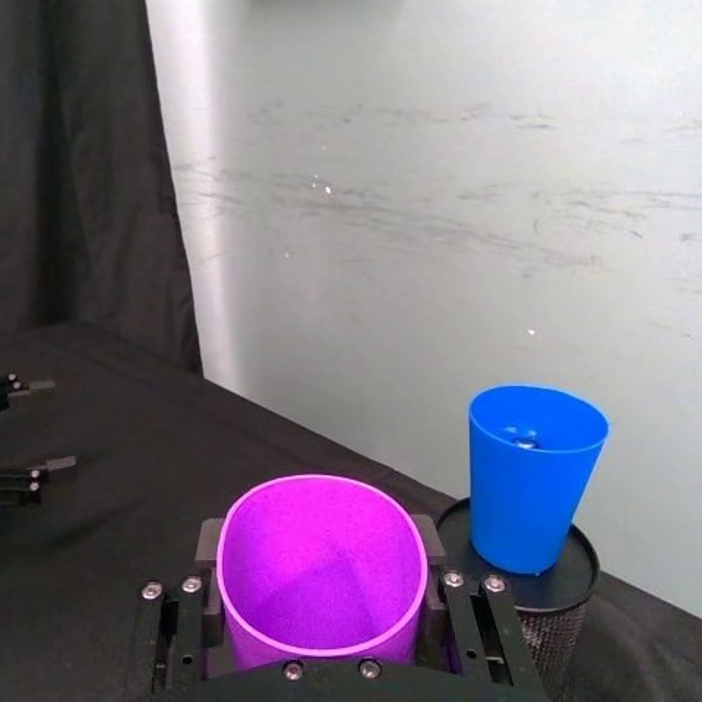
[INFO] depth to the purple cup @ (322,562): 16.9 centimeters
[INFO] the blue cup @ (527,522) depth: 27.4 centimeters
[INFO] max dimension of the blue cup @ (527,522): 9.4 centimeters
